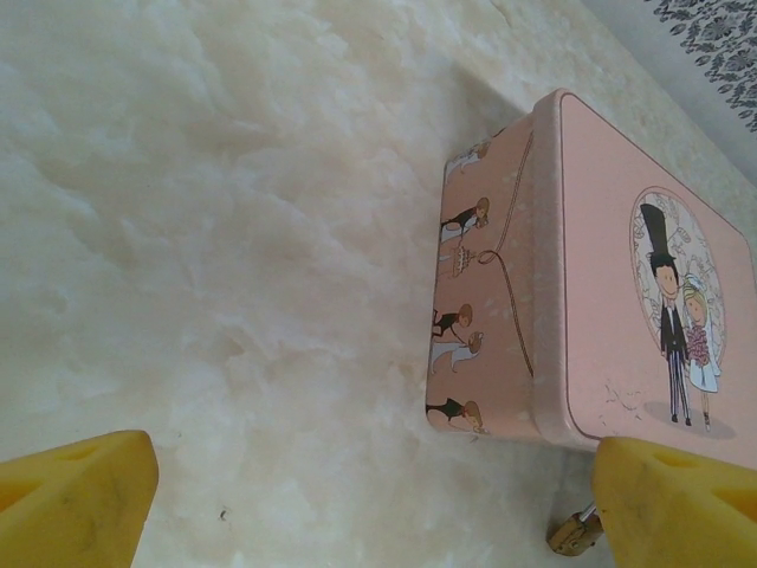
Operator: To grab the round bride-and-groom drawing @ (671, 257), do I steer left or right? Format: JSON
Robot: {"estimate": "right"}
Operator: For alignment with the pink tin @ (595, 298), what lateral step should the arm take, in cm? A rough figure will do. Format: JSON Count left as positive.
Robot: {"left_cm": -10}
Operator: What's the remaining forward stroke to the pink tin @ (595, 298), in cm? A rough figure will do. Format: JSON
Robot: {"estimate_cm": 12}
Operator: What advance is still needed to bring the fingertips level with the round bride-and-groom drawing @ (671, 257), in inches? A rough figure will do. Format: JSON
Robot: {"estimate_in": 7}
